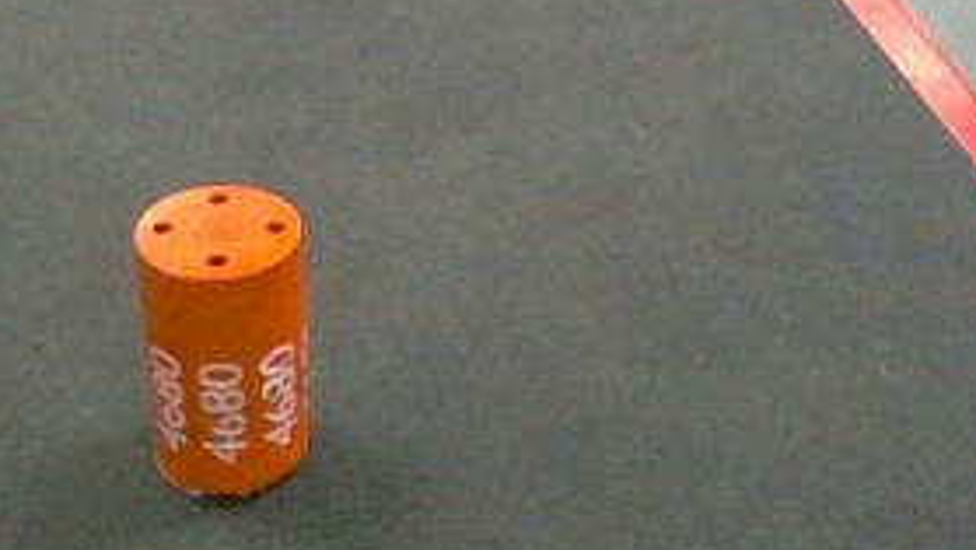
Can I get the width of the orange cap? Reply in plain English.
To fit around the orange cap, the fingers should spread 4.4cm.

Can you tell how far the orange cap is from the camera? Reply in plain English.
In camera coordinates, the orange cap has a depth of 36.4cm.

